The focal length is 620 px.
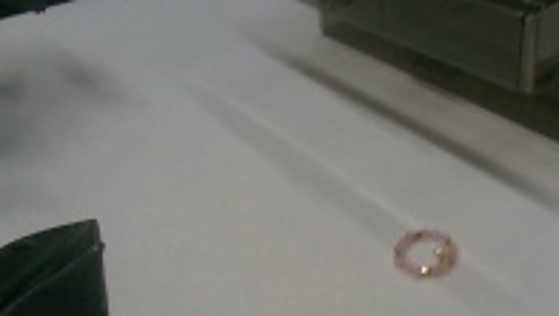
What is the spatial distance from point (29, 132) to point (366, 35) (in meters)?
0.214

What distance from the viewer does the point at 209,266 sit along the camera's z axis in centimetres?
26.4

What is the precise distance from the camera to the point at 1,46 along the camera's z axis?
49.5 centimetres

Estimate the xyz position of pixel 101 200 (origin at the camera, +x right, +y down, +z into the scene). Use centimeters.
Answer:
(-8.6, 2.2, 31.4)

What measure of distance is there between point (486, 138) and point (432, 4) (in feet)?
0.343

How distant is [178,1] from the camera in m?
0.539

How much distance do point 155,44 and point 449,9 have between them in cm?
28.1

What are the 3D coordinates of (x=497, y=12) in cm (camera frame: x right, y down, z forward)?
(7.6, -5.0, 21.3)

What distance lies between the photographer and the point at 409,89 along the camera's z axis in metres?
0.369

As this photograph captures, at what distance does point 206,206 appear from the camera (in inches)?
11.76

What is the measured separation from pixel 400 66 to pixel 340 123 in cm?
7.1

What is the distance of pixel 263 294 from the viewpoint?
245 millimetres

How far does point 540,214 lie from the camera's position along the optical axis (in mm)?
262

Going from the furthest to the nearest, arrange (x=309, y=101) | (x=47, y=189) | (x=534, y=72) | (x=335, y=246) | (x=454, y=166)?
(x=309, y=101) → (x=47, y=189) → (x=454, y=166) → (x=335, y=246) → (x=534, y=72)

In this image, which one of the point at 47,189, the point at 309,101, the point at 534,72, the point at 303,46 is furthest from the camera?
the point at 303,46

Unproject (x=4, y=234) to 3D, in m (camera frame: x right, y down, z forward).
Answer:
(-0.127, 0.036, 0.301)

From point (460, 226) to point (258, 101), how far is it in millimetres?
161

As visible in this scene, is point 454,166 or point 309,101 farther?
point 309,101

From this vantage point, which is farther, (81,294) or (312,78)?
(312,78)

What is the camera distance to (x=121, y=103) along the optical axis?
0.397m

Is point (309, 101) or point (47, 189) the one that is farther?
point (309, 101)

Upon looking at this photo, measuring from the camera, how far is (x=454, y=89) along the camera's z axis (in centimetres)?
35.6

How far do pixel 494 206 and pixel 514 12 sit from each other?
9.7cm
